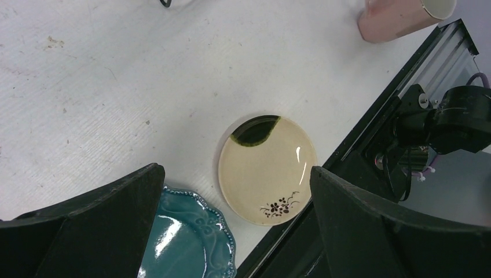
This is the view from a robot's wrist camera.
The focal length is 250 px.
Operator: Hand placement for shoving the cup toward the gripper: left or right side of it, from the camera's view?
Robot: Right.
Operator: To get the cup more centred, should the arm rotate the camera a bit right?
Robot: Yes.
